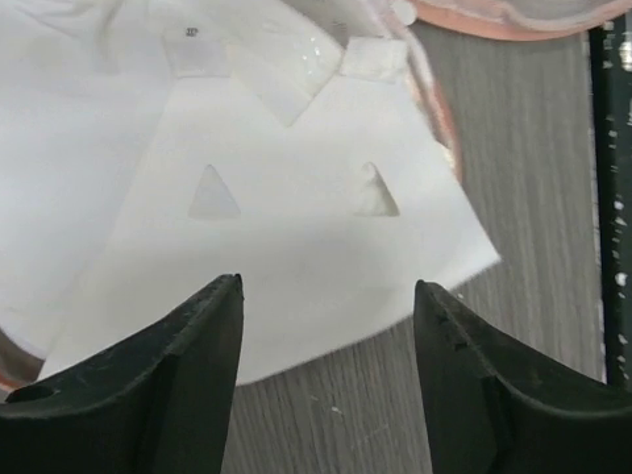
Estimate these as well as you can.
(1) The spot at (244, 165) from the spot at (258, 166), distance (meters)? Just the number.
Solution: 0.005
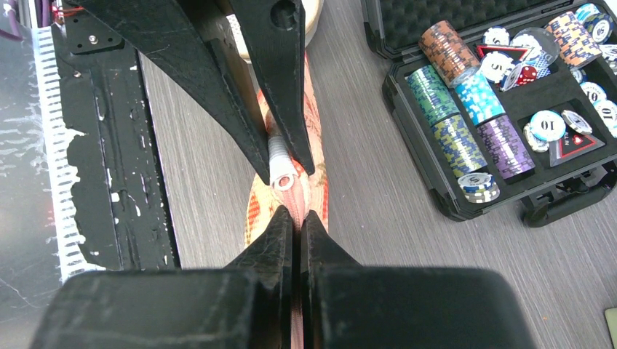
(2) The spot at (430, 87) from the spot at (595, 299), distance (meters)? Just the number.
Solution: 0.340
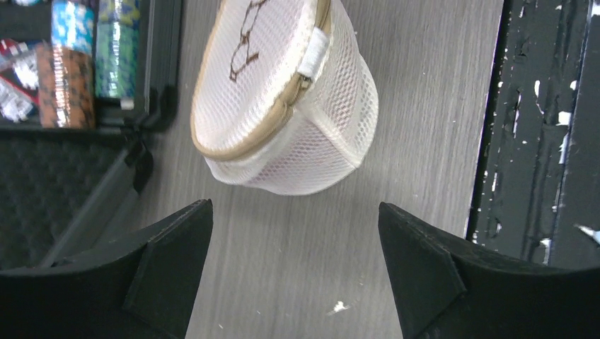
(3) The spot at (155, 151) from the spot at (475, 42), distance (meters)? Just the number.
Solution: 0.344
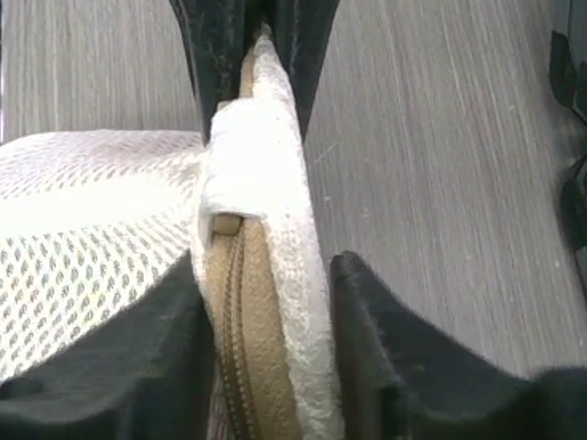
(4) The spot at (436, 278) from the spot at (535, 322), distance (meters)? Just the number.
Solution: 0.061
